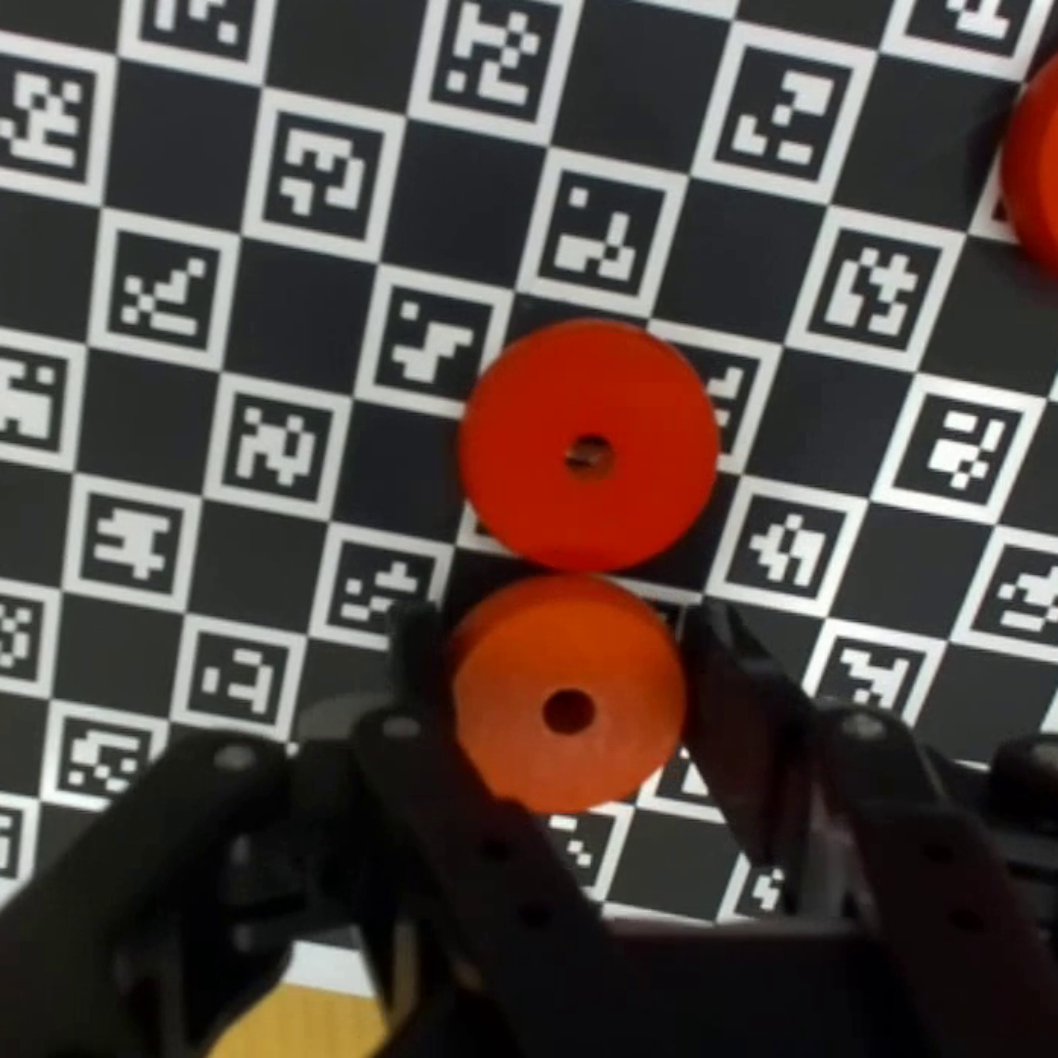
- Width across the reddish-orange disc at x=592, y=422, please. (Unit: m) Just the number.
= 0.036
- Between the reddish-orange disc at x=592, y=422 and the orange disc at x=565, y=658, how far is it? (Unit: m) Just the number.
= 0.034
